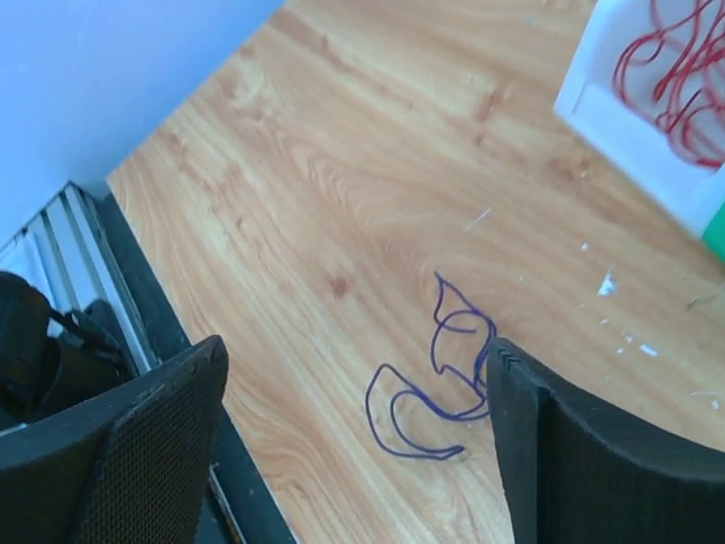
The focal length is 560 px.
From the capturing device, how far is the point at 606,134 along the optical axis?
30.6 centimetres

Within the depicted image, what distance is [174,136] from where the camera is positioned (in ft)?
1.938

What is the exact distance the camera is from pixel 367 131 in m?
0.453

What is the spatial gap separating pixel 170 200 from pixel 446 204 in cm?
28.8

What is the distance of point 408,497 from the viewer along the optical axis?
30.2 centimetres

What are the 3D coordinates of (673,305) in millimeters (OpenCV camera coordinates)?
(160, 17, 281)

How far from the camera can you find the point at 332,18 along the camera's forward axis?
0.552m

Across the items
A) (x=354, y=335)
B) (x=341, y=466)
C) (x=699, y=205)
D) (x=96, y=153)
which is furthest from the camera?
(x=96, y=153)

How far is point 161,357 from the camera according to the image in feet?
1.534

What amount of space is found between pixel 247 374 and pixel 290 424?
5.6cm

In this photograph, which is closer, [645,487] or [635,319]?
[645,487]

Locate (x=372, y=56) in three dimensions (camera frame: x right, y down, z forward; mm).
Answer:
(10, -188, 494)

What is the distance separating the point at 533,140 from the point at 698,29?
109 millimetres

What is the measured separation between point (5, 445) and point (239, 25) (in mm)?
648

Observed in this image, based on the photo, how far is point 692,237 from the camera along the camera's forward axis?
0.959 ft

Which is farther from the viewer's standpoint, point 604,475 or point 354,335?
point 354,335

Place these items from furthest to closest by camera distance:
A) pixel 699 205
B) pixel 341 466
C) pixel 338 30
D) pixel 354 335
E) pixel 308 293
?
pixel 338 30 > pixel 308 293 > pixel 354 335 > pixel 341 466 > pixel 699 205

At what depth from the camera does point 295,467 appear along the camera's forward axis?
343 millimetres

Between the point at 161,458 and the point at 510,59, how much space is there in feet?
1.295

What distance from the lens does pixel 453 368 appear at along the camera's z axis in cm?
32.3

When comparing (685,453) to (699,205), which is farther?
(699,205)

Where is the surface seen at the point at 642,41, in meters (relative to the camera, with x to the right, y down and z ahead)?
(0.155, -0.128, 0.306)

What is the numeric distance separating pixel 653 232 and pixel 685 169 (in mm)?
46
